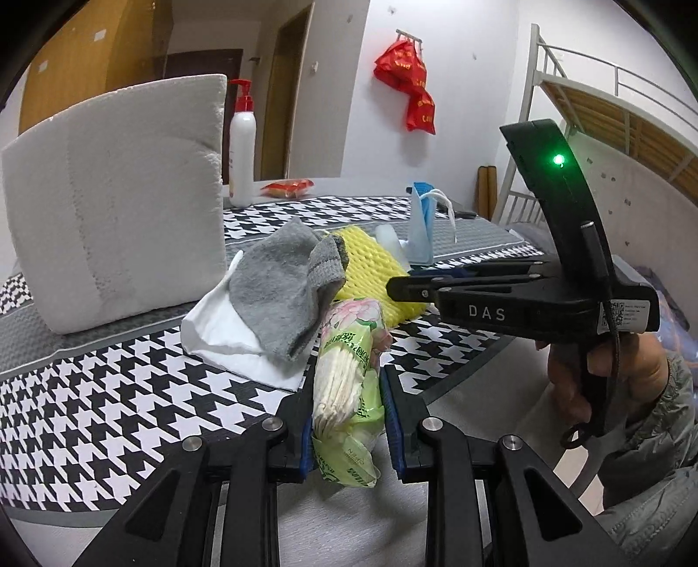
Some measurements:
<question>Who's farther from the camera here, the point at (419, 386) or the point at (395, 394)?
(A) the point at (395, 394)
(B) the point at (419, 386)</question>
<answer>B</answer>
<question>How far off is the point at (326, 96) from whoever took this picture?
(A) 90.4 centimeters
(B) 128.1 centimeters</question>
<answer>B</answer>
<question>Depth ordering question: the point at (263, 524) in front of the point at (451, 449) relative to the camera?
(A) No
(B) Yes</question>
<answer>B</answer>
